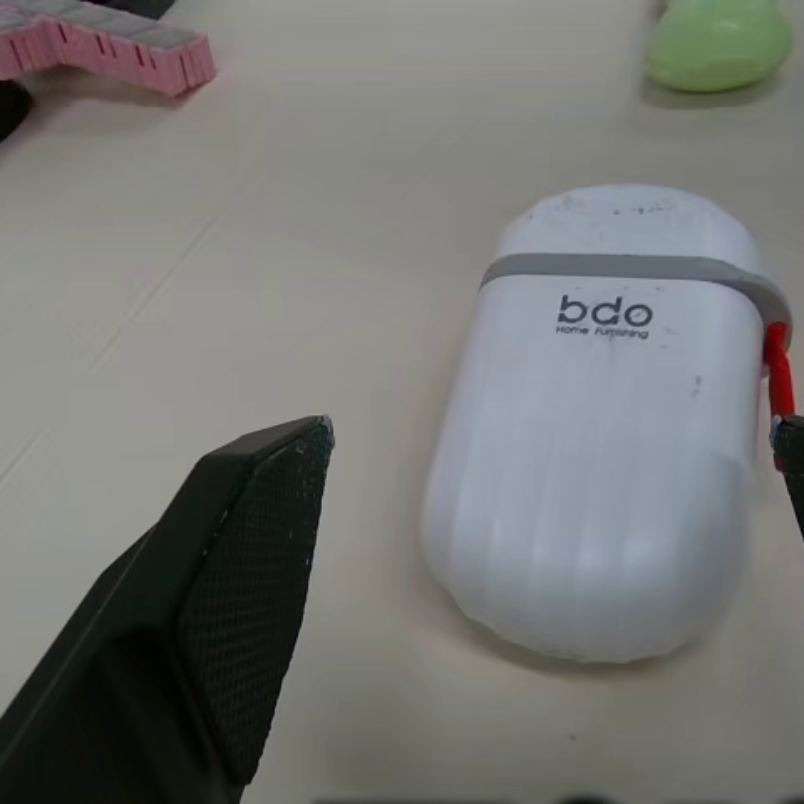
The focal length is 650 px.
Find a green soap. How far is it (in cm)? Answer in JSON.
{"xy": [714, 46], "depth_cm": 22.8}
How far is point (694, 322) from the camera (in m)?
0.14
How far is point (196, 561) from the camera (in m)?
0.06
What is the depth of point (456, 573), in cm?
12.0
